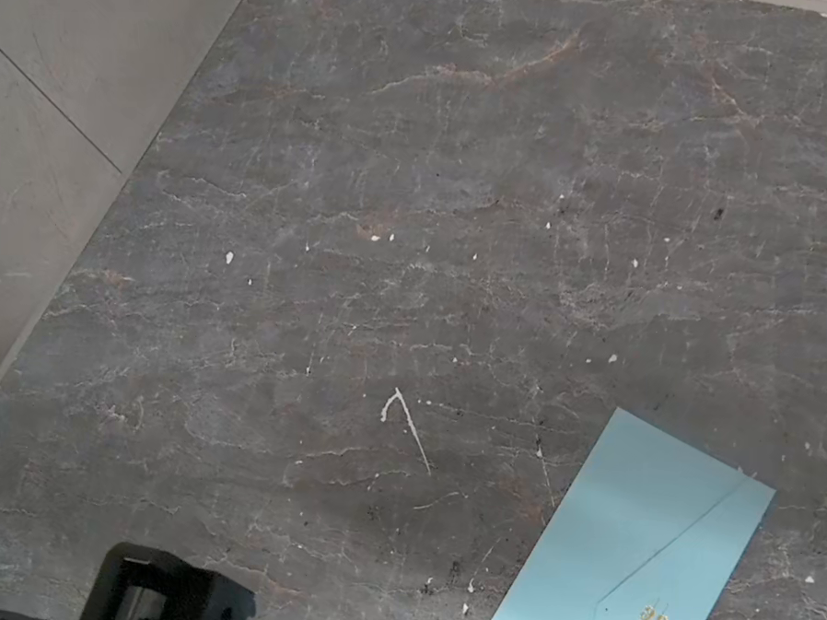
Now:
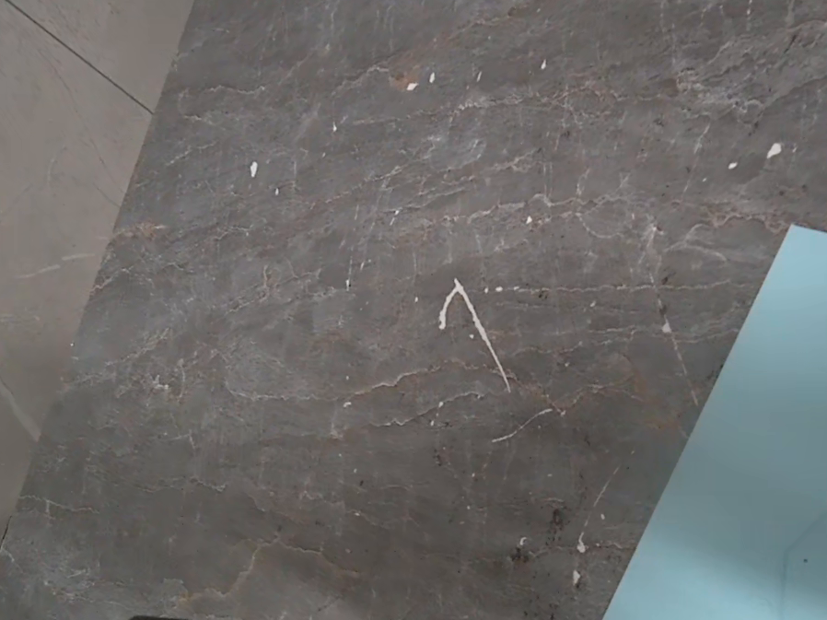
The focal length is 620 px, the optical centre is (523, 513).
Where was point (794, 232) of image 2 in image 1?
[619, 411]
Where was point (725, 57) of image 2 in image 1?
[590, 292]
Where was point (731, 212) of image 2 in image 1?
[585, 389]
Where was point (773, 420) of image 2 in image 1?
[597, 523]
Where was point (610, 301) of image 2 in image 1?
[505, 428]
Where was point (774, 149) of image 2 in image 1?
[613, 358]
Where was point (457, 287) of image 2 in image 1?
[397, 394]
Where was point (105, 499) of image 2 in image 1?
[43, 505]
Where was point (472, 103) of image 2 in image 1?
[421, 266]
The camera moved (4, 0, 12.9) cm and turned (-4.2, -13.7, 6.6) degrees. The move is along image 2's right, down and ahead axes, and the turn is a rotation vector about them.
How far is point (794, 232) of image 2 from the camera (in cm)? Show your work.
Same point in image 1: (619, 411)
Lens distortion: small, but non-square pixels can throw off triangulation
Estimated depth: about 24.4 cm
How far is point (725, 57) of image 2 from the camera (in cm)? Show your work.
Same point in image 1: (590, 292)
Lens distortion: small, but non-square pixels can throw off triangulation
Estimated depth: about 27.0 cm
